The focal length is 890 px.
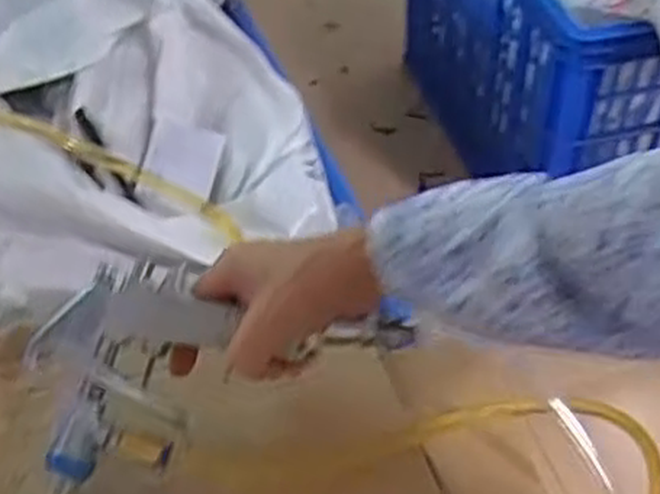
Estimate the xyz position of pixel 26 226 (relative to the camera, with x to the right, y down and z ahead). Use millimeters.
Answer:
(-229, -15, 664)

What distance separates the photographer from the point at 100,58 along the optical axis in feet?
2.526

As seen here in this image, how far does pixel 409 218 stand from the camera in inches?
17.64

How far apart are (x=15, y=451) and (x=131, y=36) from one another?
1.310 ft

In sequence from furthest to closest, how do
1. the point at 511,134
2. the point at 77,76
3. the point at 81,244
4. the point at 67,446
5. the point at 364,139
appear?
the point at 364,139
the point at 511,134
the point at 77,76
the point at 81,244
the point at 67,446

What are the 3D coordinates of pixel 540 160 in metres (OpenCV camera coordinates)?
(0.348, -0.144, 1.472)

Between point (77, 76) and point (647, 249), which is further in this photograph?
point (77, 76)

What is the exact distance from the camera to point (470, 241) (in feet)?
1.425

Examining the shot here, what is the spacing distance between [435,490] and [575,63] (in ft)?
2.987

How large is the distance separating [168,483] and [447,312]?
0.179 meters

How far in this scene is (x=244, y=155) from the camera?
2.580 ft

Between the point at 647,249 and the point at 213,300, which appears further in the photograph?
the point at 213,300

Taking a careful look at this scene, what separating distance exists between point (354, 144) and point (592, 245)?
4.465 ft

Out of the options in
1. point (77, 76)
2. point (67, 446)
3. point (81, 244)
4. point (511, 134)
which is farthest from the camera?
point (511, 134)

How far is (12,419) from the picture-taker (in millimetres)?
551

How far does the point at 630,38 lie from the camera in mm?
1215

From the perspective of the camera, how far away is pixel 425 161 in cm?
180.5

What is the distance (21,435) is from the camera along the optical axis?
53.8 centimetres

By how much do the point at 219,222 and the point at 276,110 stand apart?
0.430ft

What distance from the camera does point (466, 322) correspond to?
1.459ft

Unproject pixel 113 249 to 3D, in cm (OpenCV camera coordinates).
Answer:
(-16.7, 0.2, 68.3)

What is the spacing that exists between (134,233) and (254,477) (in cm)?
25.3
